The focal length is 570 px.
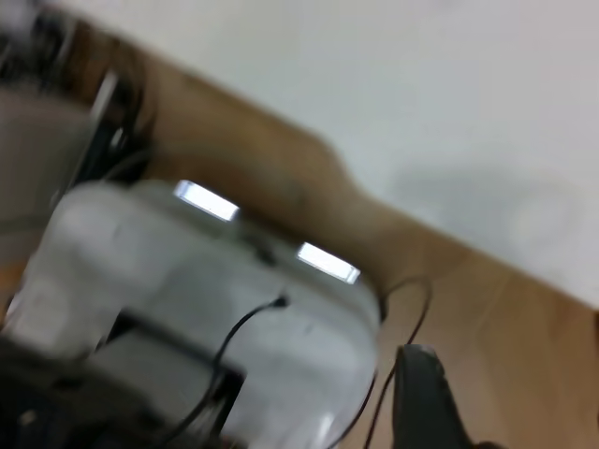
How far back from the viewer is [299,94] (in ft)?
1.519

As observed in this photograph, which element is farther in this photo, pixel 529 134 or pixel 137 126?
pixel 137 126

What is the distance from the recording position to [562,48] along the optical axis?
0.424m

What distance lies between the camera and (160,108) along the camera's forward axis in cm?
136.5

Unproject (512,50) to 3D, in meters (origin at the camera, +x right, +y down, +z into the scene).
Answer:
(0.163, -0.135, 0.431)

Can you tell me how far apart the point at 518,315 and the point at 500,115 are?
0.997 meters

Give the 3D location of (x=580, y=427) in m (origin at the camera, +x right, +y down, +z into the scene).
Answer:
(0.668, 0.465, 1.340)

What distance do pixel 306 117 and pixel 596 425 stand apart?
48.75 inches

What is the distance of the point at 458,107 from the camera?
0.444m

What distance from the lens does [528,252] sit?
0.452 m

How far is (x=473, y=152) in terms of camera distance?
0.447 meters

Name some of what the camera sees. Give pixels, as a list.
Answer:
- white-grey housing (187, 309)

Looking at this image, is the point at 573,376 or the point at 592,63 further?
the point at 573,376

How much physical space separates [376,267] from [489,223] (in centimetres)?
88.9

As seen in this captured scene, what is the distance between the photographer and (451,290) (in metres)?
1.336

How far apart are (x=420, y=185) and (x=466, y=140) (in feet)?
0.160

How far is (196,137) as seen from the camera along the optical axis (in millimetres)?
1351
